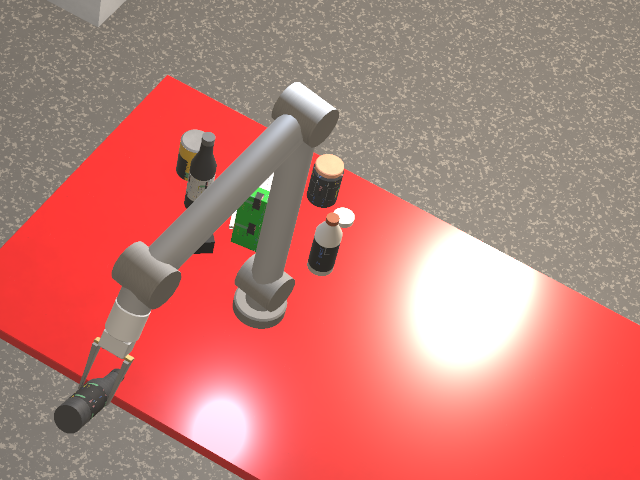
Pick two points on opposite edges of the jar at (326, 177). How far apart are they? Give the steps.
Real size: about 12.7 cm
Endpoints: (319, 206), (332, 155)
Size in pixels = sqrt((332 - 319)^2 + (206 - 155)^2) = 53 px
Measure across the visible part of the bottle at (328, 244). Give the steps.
Real size: about 5.6 cm
Endpoints: (313, 241), (338, 247)
Size in pixels = sqrt((338 - 313)^2 + (247 - 241)^2) = 26 px
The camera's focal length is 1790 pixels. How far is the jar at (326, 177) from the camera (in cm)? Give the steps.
Distance from the camera = focal length * real size / size in pixels = 1790 * 12.7 / 53 = 428.9 cm
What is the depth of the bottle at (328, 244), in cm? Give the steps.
Distance from the camera = focal length * real size / size in pixels = 1790 * 5.6 / 26 = 385.5 cm
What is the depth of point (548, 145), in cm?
550.2
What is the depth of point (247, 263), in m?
3.913
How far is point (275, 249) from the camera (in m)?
3.803
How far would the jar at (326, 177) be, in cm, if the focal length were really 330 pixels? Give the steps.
Distance from the camera = focal length * real size / size in pixels = 330 * 12.7 / 53 = 79.1 cm
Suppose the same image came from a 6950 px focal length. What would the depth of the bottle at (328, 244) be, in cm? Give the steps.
Distance from the camera = focal length * real size / size in pixels = 6950 * 5.6 / 26 = 1496.9 cm
